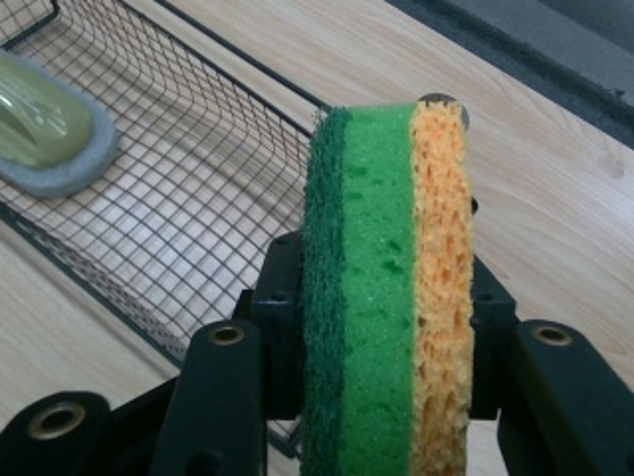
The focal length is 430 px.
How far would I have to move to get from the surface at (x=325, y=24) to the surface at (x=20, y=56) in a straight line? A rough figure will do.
10 inches.
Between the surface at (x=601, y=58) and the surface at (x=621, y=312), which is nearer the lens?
The surface at (x=621, y=312).
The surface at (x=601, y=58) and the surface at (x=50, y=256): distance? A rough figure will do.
59 inches.
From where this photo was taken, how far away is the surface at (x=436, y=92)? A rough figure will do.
15 inches.
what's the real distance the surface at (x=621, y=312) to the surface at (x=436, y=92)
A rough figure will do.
9 inches.
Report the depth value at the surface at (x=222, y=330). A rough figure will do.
3 inches.
